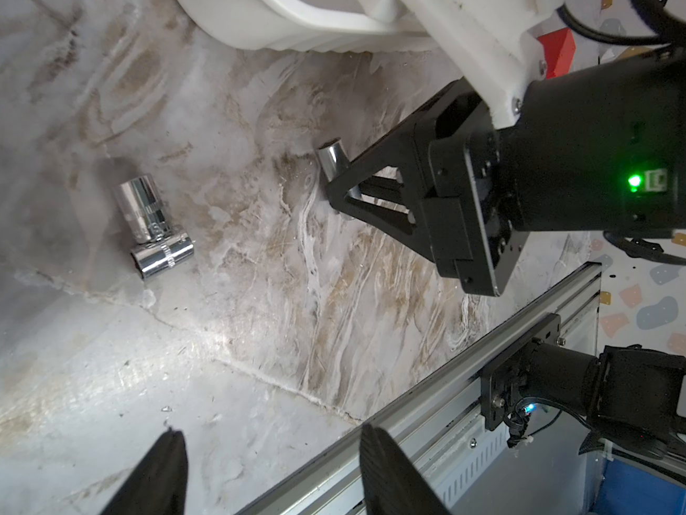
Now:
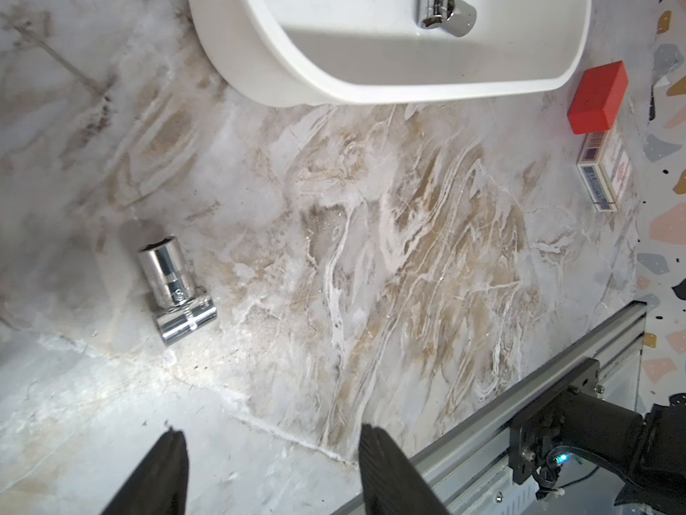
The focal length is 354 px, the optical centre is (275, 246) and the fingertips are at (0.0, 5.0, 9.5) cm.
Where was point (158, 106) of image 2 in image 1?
[126, 44]
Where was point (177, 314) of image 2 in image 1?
[155, 249]
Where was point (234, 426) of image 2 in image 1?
[216, 368]
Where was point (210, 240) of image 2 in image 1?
[185, 183]
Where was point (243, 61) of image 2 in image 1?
out of view
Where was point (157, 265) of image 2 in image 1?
[132, 196]
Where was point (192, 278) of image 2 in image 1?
[168, 217]
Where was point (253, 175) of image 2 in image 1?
[224, 119]
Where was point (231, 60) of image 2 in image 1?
out of view
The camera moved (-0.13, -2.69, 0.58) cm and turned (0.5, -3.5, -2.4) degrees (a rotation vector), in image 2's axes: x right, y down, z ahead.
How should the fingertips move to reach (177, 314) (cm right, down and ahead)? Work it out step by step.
In image 1: (155, 249)
Lens distortion: small
Corrected for the turn = (155, 249) rotated by (-0.5, 3.5, 2.4) degrees = (179, 248)
Parallax in y = 248 − 314 = -66 px
Pixels from centre = 248 − 246 = 2 px
Depth = (focal length × move down − pixels from centre × move ahead) / parallax = (354 × (-2.69) − 2 × 0.58) / (-66) = (-952.26 − 1.16) / (-66) = -953.42 / (-66) = 14.4 cm
Right of the camera ≈ -4.0 cm
Down from the camera ≈ 2.6 cm
From the fingertips = (right, down, depth) − fingertips = (-4.0, 2.6, 14.4) − (0.0, 5.0, 9.5) = (-4.0, -2.4, 4.9) cm
Would the fingertips close on that exact spot? no
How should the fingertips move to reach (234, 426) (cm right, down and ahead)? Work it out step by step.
In image 1: (216, 368)
Lens distortion: small, but non-square pixels can throw off triangulation
Depth ≈ 18.9 cm
Right of the camera ≈ -2.2 cm
Down from the camera ≈ 8.9 cm
From the fingertips = (right, down, depth) − fingertips = (-2.2, 8.9, 18.9) − (0.0, 5.0, 9.5) = (-2.2, 3.9, 9.4) cm
Would the fingertips close on that exact spot? no
